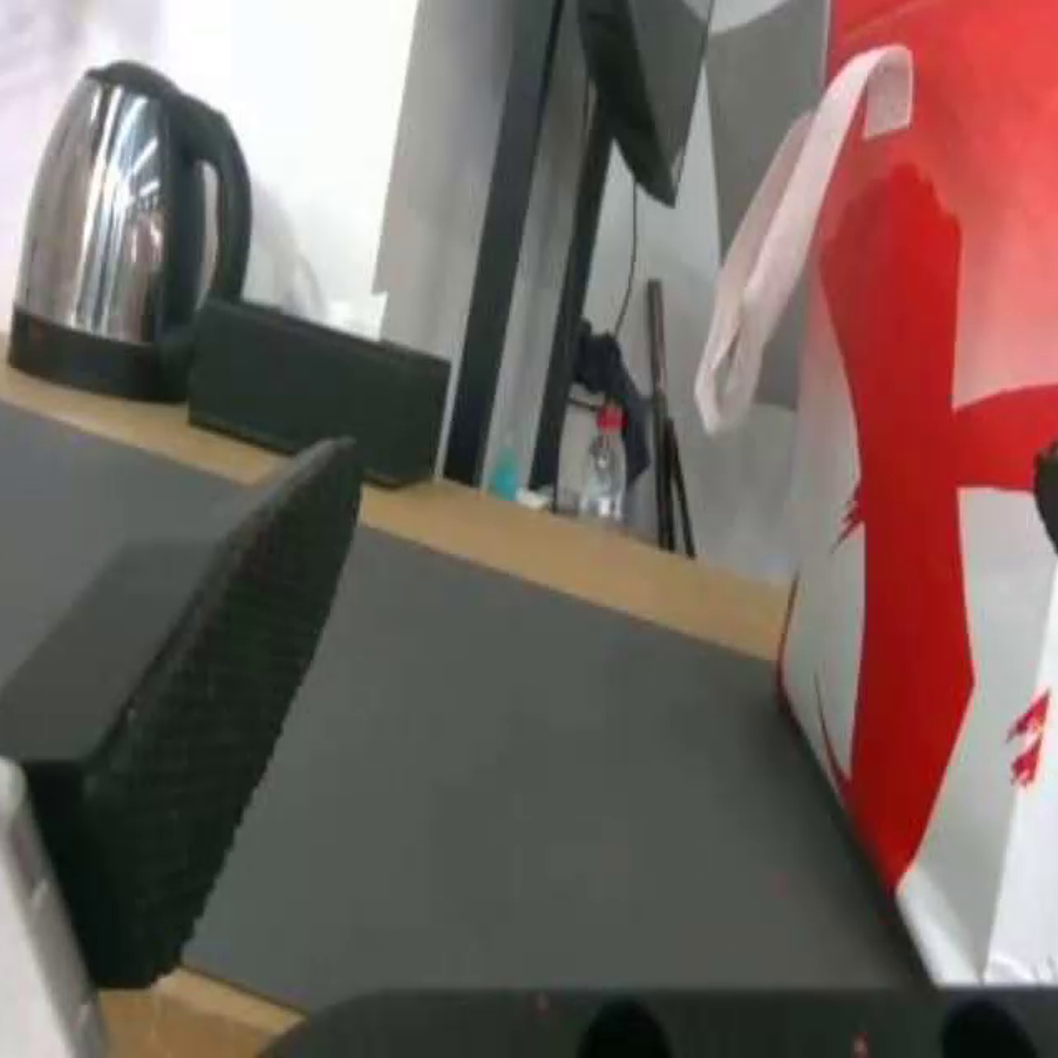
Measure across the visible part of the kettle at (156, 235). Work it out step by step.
True size ≈ 20.4 cm
Edge pixels: (28, 210), (248, 254)
Size in the image = √((248 - 28)² + (254 - 210)²) = 224 px
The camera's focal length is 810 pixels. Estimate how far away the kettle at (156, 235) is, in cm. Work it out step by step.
Distance from the camera = focal length · true size / size in the image = 810 · 20.4 / 224 = 73.8 cm
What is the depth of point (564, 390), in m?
1.486
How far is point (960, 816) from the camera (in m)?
0.311
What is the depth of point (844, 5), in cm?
36.7
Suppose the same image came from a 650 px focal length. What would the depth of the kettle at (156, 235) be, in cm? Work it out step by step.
Distance from the camera = focal length · true size / size in the image = 650 · 20.4 / 224 = 59.2 cm
